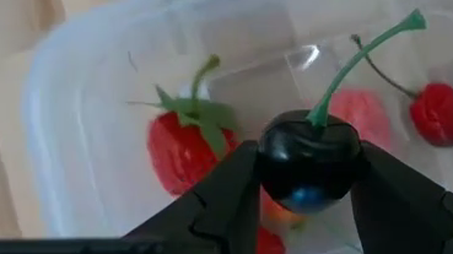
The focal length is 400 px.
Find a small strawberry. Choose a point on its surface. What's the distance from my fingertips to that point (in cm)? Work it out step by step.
Where the fingertips would meet: pixel (312, 161), depth ≈ 11.0 cm
Small strawberry: pixel (192, 138), depth ≈ 13.9 cm
Ahead = object depth − fingertip depth = 13.9 − 11.0 = 2.9 cm
Right of the fingertips ≈ -3.9 cm
Down from the fingertips ≈ -0.3 cm
Total distance = √(ahead² + right² + down²) = √(2.9² + (-3.9)² + (-0.3)²) = 4.9 cm
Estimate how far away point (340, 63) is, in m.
0.163
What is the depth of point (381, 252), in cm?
8.3
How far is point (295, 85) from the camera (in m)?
0.164
